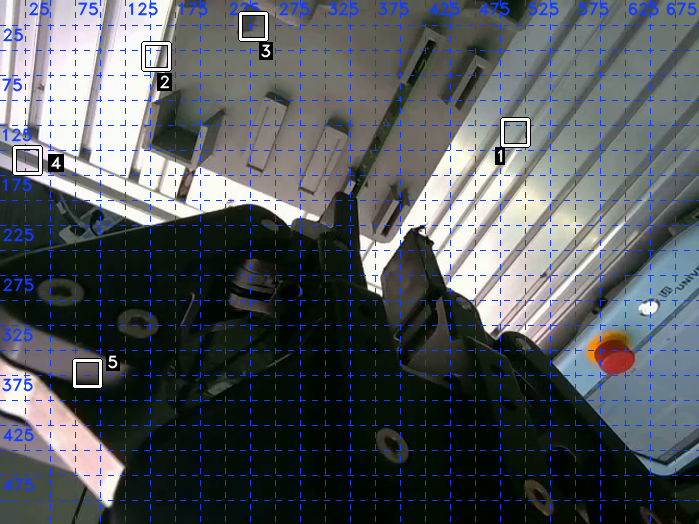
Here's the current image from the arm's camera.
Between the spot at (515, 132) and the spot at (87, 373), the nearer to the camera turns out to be the spot at (87, 373).
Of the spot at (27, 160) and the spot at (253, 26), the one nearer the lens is the spot at (253, 26).
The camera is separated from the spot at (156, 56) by 30 centimetres.
